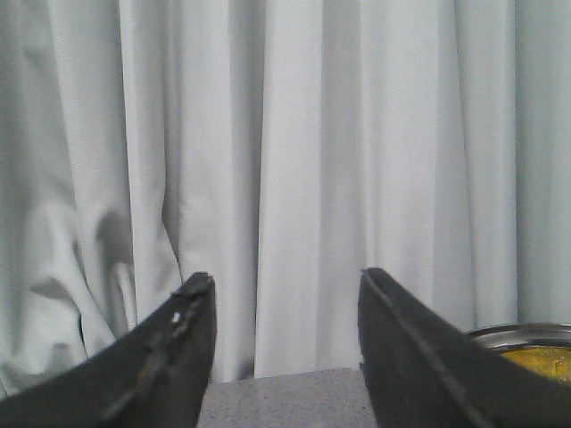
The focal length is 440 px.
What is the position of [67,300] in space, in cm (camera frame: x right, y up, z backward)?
(-29.2, -14.0, -59.2)

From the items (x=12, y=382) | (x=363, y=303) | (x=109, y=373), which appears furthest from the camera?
(x=12, y=382)

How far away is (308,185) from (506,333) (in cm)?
29.2

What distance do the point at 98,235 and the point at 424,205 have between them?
44.7cm

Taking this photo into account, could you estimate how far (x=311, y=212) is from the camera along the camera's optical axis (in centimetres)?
60.1

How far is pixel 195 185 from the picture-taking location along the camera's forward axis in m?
0.605

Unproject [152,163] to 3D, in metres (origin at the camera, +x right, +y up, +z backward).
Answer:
(-0.178, 0.043, -0.584)

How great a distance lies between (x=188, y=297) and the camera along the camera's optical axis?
0.306ft

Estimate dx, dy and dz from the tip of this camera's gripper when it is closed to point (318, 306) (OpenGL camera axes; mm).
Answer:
(47, -122, -504)

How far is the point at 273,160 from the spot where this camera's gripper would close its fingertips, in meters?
0.484

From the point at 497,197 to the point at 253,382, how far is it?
0.433 m

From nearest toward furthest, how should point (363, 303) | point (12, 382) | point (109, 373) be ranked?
point (109, 373) → point (363, 303) → point (12, 382)

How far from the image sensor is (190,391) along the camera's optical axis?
8.8cm

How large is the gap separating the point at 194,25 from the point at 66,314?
1.372 feet

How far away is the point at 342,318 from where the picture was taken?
64.0 cm

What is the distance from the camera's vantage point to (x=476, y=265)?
664mm

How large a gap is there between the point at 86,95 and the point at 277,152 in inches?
10.07

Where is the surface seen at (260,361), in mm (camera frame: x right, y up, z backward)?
(-37, -233, -623)

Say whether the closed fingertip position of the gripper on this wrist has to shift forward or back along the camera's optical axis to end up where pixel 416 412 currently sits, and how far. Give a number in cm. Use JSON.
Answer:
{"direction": "back", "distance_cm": 4.5}

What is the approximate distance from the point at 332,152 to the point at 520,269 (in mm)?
367

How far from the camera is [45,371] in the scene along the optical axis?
0.558 metres

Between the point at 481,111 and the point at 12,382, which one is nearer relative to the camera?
the point at 12,382

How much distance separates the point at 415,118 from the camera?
0.597m

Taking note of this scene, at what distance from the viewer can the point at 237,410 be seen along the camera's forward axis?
0.540 meters

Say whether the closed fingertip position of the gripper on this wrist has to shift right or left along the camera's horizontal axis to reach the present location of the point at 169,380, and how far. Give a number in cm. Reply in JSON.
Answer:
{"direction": "left", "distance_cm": 1.8}

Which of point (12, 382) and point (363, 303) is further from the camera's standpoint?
point (12, 382)

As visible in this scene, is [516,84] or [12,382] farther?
[516,84]
